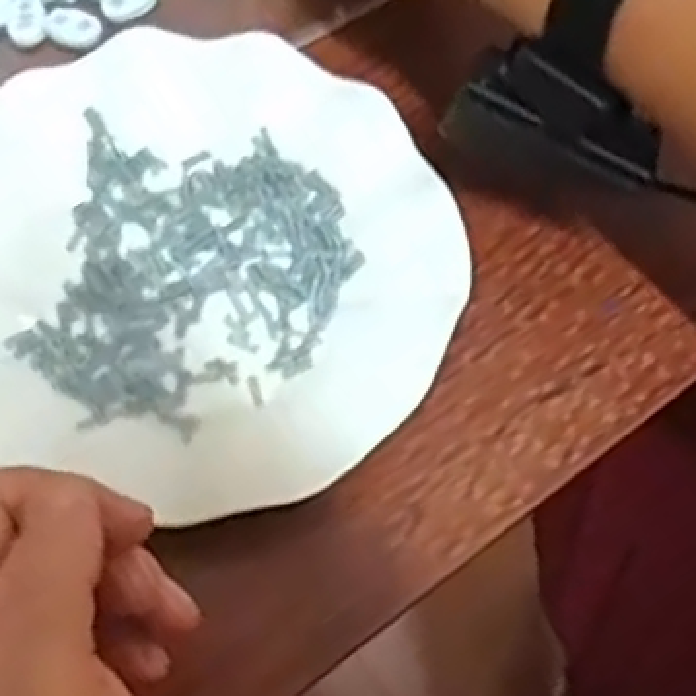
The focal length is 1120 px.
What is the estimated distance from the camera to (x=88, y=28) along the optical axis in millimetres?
437

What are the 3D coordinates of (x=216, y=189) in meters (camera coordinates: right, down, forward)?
(-0.049, -0.059, 0.417)

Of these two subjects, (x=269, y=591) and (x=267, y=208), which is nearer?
(x=269, y=591)

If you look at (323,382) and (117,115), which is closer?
(323,382)

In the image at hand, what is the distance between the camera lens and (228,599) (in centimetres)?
37.1

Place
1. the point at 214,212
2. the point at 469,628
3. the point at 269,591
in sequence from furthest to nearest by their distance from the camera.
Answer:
the point at 469,628 → the point at 214,212 → the point at 269,591

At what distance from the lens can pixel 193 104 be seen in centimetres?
42.8

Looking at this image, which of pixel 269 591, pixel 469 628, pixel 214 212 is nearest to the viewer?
pixel 269 591

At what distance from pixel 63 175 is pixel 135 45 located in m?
0.06

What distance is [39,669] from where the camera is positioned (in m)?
0.23

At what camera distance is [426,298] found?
388 millimetres

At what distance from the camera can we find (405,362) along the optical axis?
0.38 meters

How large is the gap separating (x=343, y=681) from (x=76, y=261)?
1.878 ft

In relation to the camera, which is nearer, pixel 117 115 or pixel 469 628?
pixel 117 115

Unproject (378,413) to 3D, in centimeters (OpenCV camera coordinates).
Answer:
(1.0, 2.2, 37.2)

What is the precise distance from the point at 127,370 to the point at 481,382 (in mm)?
128

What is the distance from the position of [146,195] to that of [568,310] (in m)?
0.16

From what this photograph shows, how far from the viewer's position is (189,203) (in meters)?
0.41

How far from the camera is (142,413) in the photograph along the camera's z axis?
0.38m

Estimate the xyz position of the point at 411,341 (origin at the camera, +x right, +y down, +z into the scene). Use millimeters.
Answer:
(21, -2, 383)

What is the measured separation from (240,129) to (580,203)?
139mm

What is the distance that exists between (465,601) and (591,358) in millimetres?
529

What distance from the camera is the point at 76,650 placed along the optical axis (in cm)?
23.8
